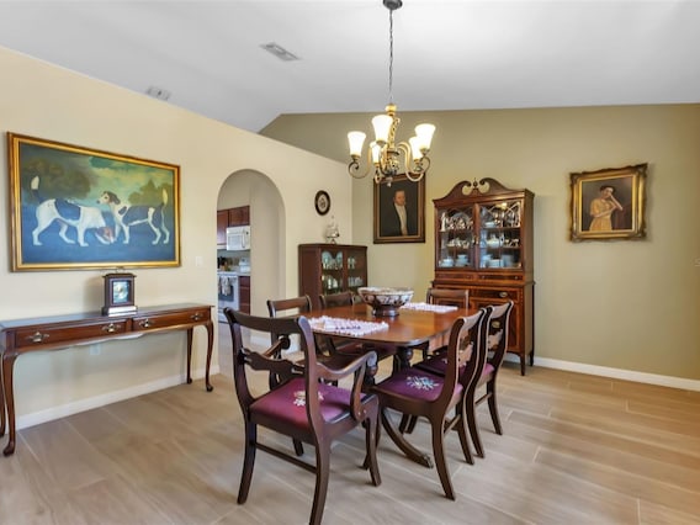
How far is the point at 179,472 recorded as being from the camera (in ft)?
6.85

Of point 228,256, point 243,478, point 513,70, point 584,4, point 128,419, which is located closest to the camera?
point 243,478

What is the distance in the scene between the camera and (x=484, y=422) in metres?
2.74

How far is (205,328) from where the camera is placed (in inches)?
147

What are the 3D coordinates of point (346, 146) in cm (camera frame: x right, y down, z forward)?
(-5, -161, 530)

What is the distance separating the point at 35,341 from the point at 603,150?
16.1 feet

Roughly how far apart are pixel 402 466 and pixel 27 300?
106 inches

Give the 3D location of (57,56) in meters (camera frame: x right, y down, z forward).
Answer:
(-2.82, -1.98, 3.64)

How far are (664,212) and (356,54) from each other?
122 inches

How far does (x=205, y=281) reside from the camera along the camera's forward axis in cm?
370

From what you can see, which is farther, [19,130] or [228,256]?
[228,256]

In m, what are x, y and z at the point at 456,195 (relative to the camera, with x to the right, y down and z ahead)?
(1.17, -0.74, 4.23)

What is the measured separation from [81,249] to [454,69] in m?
3.37

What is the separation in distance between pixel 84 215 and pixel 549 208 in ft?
14.0

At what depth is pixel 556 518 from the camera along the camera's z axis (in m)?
1.76

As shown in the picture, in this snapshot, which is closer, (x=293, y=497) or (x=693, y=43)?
(x=293, y=497)

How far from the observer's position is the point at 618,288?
12.2 ft

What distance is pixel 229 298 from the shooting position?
6.49 metres

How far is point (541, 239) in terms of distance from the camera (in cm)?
411

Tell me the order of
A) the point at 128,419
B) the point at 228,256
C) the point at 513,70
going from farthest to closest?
1. the point at 228,256
2. the point at 513,70
3. the point at 128,419

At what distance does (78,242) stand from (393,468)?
271cm

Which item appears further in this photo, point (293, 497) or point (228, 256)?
point (228, 256)

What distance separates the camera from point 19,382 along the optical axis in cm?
259
